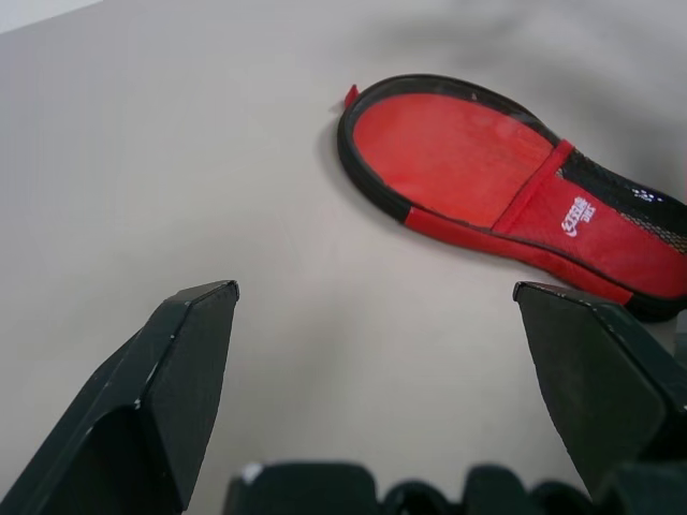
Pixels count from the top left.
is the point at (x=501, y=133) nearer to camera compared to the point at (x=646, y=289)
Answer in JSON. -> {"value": false}
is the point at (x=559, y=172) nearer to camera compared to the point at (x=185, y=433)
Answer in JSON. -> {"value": false}
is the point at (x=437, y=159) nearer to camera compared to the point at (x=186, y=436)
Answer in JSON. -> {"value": false}
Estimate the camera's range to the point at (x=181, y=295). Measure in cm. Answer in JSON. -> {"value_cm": 8.2}
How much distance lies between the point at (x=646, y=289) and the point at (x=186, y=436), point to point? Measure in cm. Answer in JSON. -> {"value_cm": 28.1}
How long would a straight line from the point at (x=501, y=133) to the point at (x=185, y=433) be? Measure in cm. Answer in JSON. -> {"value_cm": 33.5}
